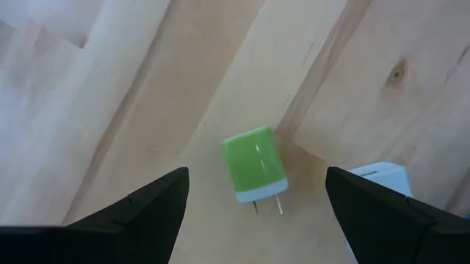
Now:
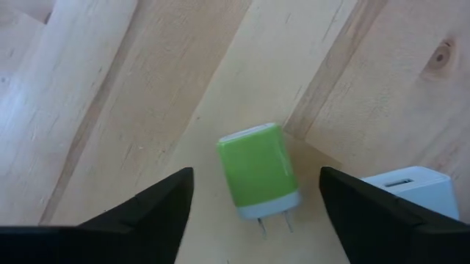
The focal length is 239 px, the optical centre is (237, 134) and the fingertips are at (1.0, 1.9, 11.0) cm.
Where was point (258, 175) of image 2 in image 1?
[254, 165]
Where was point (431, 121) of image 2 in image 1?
[393, 125]
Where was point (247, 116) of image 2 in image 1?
[245, 122]
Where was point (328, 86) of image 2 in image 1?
[310, 98]
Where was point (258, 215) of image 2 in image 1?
[253, 199]
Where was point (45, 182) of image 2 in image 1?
[72, 180]
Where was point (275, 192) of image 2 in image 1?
[267, 179]
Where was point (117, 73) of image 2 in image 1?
[137, 89]
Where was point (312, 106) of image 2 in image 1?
[297, 114]
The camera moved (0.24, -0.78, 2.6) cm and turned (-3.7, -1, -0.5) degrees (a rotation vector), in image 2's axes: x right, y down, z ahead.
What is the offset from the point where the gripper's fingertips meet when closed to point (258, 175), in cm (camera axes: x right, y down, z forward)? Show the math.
In image 1: (254, 165)
Lens distortion: small
With the camera's turn undone = (254, 165) rotated by (3.7, 1, 0.5) degrees = (258, 150)
Parallax in y = 150 - 175 = -25 px
Pixels from centre = 150 - 134 = 16 px
Depth = (focal length · move down - pixels from centre · move ahead) / parallax = (239 · (-0.78) - 16 · 2.6) / (-25) = (-186.42 - 41.6) / (-25) = -228.02 / (-25) = 9.1 cm
Right of the camera = (x - centre x) · depth / focal length = (258 - 237) · 9.1 / 239 = 0.8 cm
Down from the camera = (y - centre y) · depth / focal length = (175 - 134) · 9.1 / 239 = 1.6 cm
From the fingertips = (right, down, depth) - fingertips = (0.8, 1.6, 9.1) - (1.0, 1.9, 11.0) = (-0.2, -0.3, -1.9) cm
If I closed now, would that point be between the fingertips? yes
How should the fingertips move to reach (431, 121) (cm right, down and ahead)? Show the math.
In image 1: (393, 125)
Lens distortion: small
With the camera's turn undone = (393, 125) rotated by (3.7, 1, 0.5) degrees = (400, 111)
Parallax in x = 400 - 431 = -31 px
Pixels from centre = 400 - 237 = 163 px
Depth = (focal length · move right - pixels from centre · move ahead) / parallax = (239 · 0.24 - 163 · 2.6) / (-31) = (57.36 - 423.8) / (-31) = -366.44 / (-31) = 11.8 cm
Right of the camera ≈ 9.8 cm
Down from the camera ≈ -0.6 cm
From the fingertips = (right, down, depth) - fingertips = (9.8, -0.6, 11.8) - (1.0, 1.9, 11.0) = (8.8, -2.5, 0.8) cm
If I closed now, would that point be between the fingertips? no
